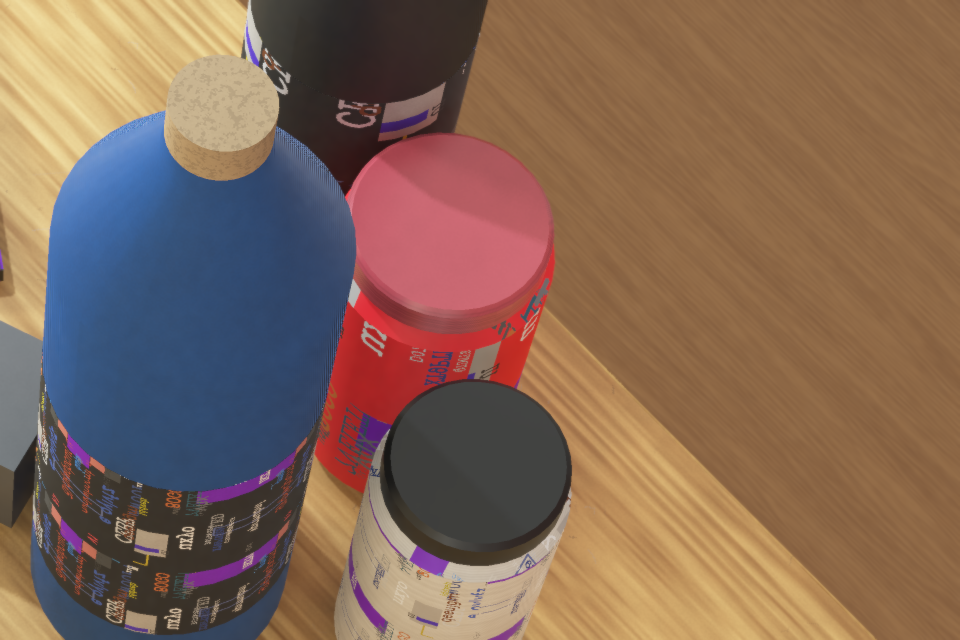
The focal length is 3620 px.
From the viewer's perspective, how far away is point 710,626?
4.133ft

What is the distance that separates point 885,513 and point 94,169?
1362 millimetres

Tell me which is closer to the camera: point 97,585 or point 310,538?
point 97,585

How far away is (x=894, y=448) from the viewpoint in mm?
2345

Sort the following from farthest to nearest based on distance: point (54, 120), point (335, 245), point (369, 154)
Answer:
1. point (54, 120)
2. point (369, 154)
3. point (335, 245)

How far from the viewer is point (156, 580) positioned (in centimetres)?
114.8

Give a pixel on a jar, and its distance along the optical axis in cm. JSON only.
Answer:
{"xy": [434, 285], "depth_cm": 114.3}

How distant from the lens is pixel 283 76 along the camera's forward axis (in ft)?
3.829

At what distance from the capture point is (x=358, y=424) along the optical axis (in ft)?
3.991

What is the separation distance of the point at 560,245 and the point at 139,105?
107.2cm

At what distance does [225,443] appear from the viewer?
106.0 centimetres

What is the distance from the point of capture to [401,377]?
1175mm

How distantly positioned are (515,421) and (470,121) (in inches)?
50.91

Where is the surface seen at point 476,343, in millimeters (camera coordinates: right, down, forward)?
(-1, 7, 1157)

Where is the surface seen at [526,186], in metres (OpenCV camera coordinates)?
(0.015, -0.043, 1.164)

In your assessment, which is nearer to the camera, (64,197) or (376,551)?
(64,197)

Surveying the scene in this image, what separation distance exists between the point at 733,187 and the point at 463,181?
4.165 ft

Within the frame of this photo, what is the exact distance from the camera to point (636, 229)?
7.852ft
